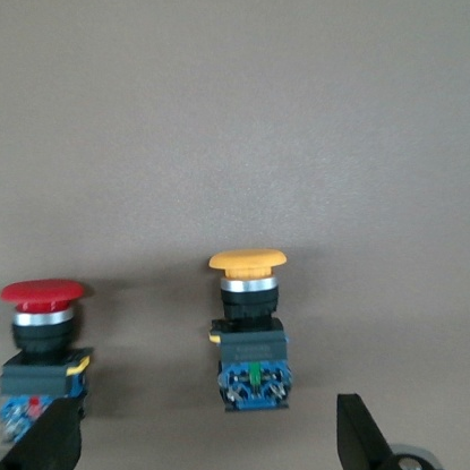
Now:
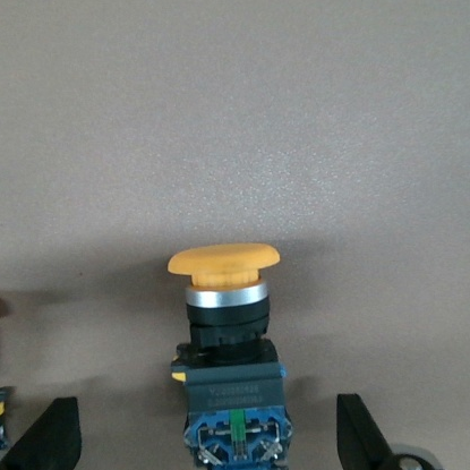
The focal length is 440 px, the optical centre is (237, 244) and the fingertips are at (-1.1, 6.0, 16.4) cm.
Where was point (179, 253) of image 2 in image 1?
[216, 254]
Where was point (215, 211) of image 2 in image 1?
[241, 225]
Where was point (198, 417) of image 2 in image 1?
[228, 367]
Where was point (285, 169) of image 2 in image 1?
[292, 196]
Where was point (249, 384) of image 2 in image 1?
[263, 345]
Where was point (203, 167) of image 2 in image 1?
[232, 193]
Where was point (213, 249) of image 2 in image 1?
[239, 252]
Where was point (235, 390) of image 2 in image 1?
[253, 348]
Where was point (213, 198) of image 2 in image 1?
[239, 216]
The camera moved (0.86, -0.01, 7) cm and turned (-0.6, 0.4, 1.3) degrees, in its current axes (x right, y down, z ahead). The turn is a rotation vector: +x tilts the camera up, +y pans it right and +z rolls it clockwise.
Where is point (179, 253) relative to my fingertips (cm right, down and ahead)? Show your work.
Match in image 1: (216, 254)
Lens distortion: small
With the camera's turn undone = (216, 254) rotated by (0.6, -0.4, -1.3) degrees = (213, 250)
Parallax in x = 213 - 179 = 34 px
Pixels from centre = 213 - 237 = -24 px
Depth = (focal length · move right - pixels from centre · move ahead) / parallax = (440 · 0.86 - (-24) · 7) / 34 = (378.4 - (-168)) / 34 = 546.4 / 34 = 16.1 cm
Right of the camera = (x - centre x) · depth / focal length = (179 - 237) · 16.1 / 440 = -2.1 cm
Down from the camera = (y - centre y) · depth / focal length = (253 - 244) · 16.1 / 440 = 0.3 cm
Offset = (right, down, depth) - fingertips = (-2.1, 0.3, 16.1) - (-1.1, 6.0, 16.4) = (-1.0, -5.7, -0.3) cm
Is that point where the fingertips would close? no
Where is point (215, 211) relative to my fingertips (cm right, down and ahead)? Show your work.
Match in image 1: (241, 225)
Lens distortion: small
With the camera's turn undone = (241, 225) rotated by (0.6, -0.4, -1.3) degrees = (237, 220)
Parallax in x = 237 - 215 = 22 px
Pixels from centre = 237 - 237 = 0 px
Depth = (focal length · move right - pixels from centre · move ahead) / parallax = (440 · 0.86 - 0 · 7) / 22 = (378.4 - 0) / 22 = 378.4 / 22 = 17.2 cm
Right of the camera = (x - centre x) · depth / focal length = (215 - 237) · 17.2 / 440 = -0.9 cm
Down from the camera = (y - centre y) · depth / focal length = (211 - 244) · 17.2 / 440 = -1.3 cm
Offset = (right, down, depth) - fingertips = (-0.9, -1.3, 17.2) - (-1.1, 6.0, 16.4) = (0.2, -7.3, 0.8) cm
Is that point where the fingertips would close? no
